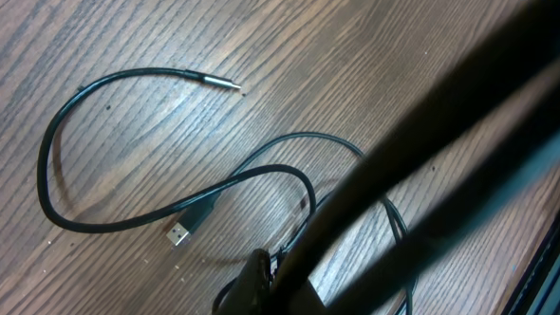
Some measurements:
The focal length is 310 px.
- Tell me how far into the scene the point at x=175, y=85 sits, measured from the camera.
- 233 mm
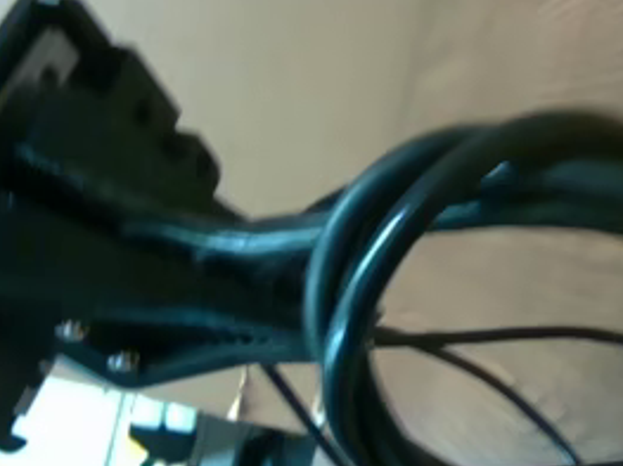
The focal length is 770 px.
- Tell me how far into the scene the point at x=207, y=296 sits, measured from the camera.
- 151 mm
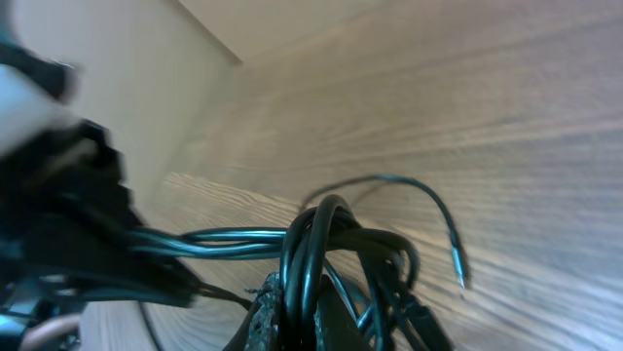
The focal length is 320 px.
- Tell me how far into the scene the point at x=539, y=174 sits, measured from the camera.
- 235 mm
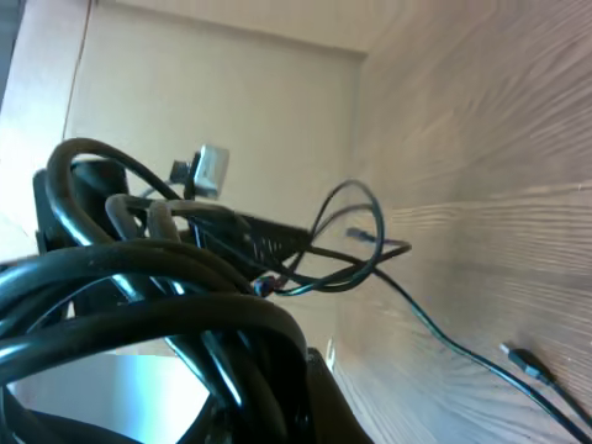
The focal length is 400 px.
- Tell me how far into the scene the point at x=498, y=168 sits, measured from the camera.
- 411 mm
